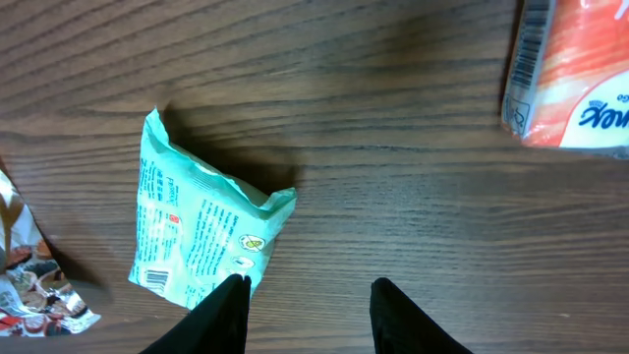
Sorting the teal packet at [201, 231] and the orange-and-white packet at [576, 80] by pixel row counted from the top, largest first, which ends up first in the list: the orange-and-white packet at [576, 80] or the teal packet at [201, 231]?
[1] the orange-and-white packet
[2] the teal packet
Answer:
2
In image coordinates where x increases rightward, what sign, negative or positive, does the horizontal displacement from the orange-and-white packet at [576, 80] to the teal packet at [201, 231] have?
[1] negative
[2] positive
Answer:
1
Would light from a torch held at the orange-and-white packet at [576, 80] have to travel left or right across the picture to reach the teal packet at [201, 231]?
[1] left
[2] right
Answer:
1
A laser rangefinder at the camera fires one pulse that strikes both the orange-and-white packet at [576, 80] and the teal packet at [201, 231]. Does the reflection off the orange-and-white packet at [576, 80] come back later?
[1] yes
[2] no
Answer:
2
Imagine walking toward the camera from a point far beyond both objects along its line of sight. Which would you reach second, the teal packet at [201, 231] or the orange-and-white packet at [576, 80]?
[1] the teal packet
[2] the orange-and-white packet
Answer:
2
